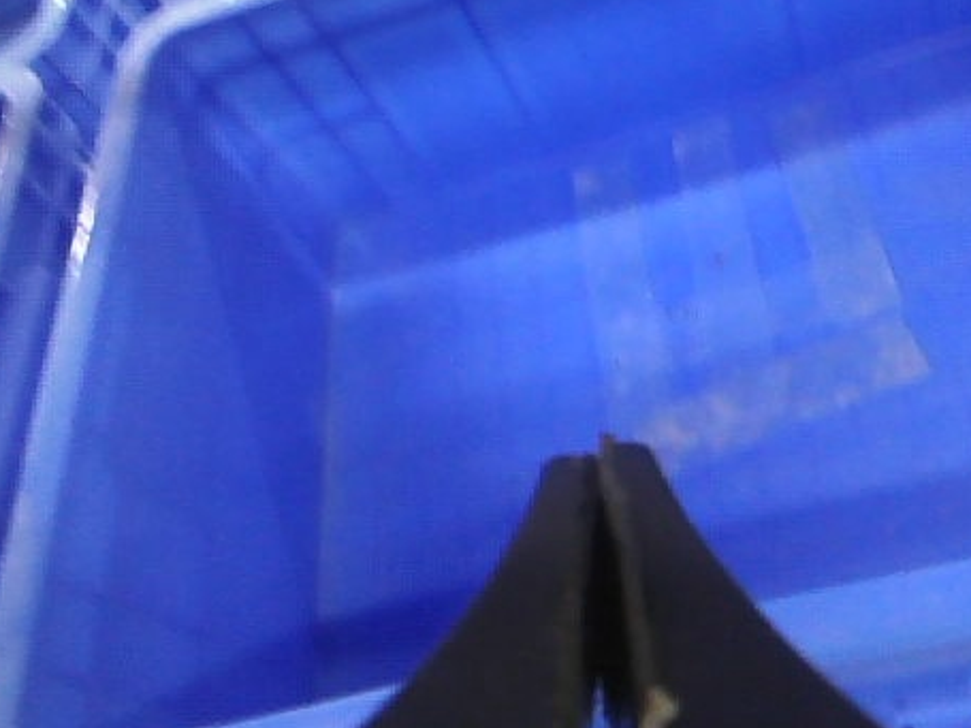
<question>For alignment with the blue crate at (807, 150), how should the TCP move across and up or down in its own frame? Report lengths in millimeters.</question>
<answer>105 right; 67 down</answer>
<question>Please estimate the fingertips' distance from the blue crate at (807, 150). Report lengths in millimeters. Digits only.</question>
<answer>419</answer>
